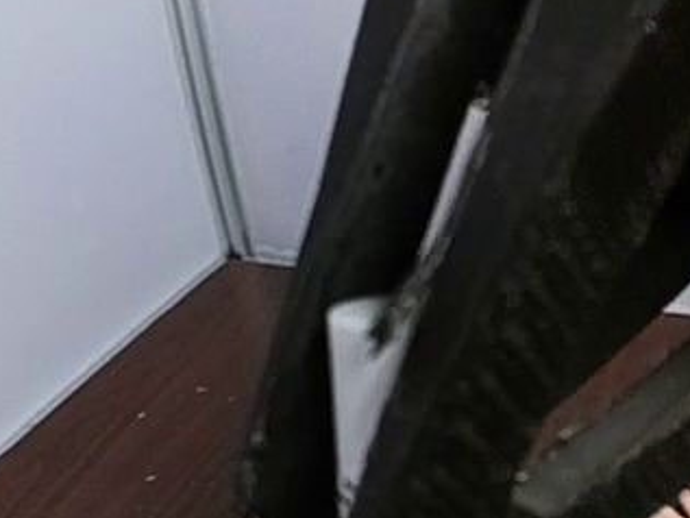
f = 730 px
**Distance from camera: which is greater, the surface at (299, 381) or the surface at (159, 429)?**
the surface at (159, 429)

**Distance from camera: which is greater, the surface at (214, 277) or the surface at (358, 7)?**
the surface at (214, 277)

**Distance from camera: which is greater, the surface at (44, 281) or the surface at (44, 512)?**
the surface at (44, 281)

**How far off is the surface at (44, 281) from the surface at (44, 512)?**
24.2 cm

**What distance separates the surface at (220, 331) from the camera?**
73.2 cm

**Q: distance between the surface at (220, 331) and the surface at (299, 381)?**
68.1 cm

